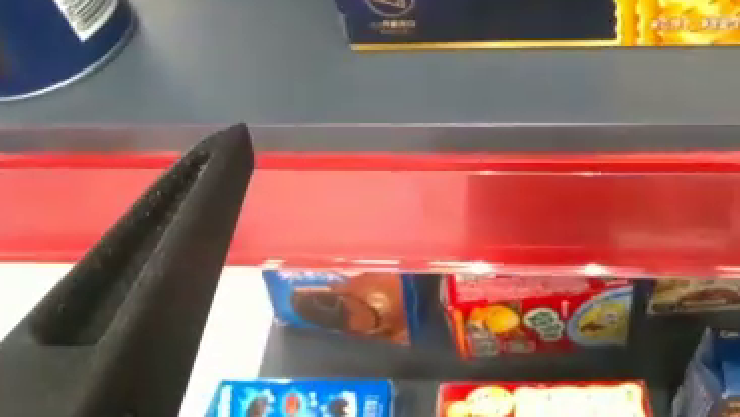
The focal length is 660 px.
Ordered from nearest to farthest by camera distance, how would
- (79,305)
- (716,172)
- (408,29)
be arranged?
(79,305) → (716,172) → (408,29)

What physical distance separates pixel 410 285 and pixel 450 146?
1.124 ft

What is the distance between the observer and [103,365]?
0.262 ft

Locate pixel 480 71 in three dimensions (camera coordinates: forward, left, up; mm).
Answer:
(200, -34, 42)

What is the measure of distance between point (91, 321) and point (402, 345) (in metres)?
0.485

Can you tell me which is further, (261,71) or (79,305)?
(261,71)

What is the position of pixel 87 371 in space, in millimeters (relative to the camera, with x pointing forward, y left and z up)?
(79, 31, -18)

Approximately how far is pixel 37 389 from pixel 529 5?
6.36 inches

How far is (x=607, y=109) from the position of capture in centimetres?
18.1

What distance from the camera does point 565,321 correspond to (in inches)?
19.64

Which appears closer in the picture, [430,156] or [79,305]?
[79,305]

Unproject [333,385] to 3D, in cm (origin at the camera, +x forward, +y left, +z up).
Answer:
(46.0, 2.3, -12.1)

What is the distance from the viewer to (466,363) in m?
0.541

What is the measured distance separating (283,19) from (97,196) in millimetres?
84

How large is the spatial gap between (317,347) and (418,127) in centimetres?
41.1

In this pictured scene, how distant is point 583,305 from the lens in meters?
0.485

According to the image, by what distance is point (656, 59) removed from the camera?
191 mm

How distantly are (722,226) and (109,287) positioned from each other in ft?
0.518

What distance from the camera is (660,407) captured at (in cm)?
48.5

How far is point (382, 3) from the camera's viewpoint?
0.199 metres

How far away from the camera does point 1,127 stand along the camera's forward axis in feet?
0.702

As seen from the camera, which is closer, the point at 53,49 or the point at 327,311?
the point at 53,49

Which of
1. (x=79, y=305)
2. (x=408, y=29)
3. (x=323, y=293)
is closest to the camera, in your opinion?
(x=79, y=305)
